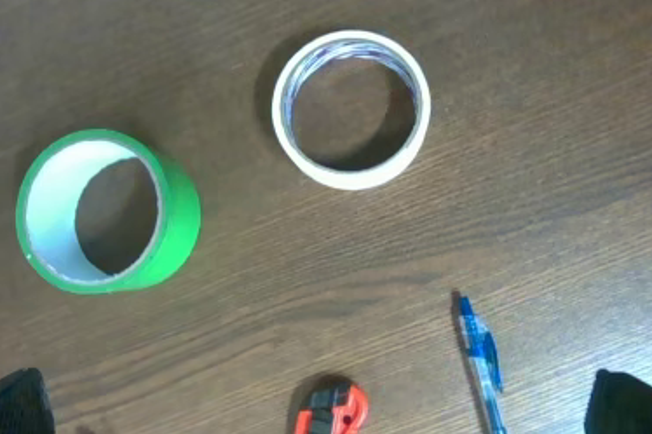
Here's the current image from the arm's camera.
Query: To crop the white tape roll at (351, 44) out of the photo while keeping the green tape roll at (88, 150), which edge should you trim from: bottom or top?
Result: Top
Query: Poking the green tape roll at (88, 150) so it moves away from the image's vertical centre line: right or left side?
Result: Right
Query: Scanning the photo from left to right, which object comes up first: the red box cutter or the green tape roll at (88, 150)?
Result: The green tape roll
